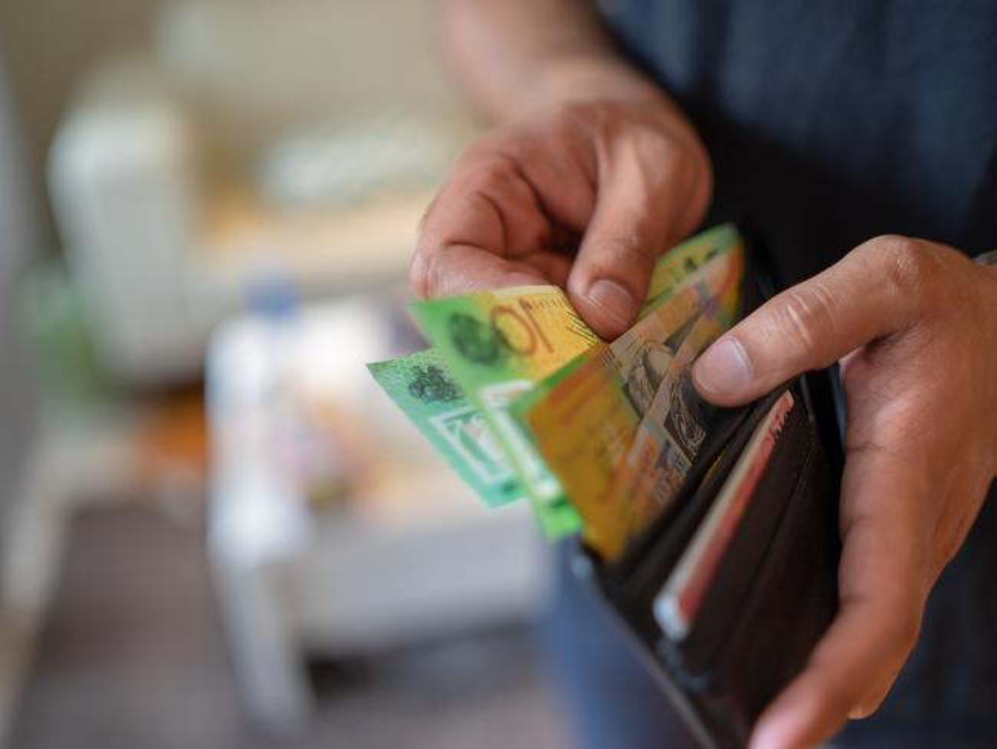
* **the green banknote located at (510, 369) observed depth:** 44.9cm.
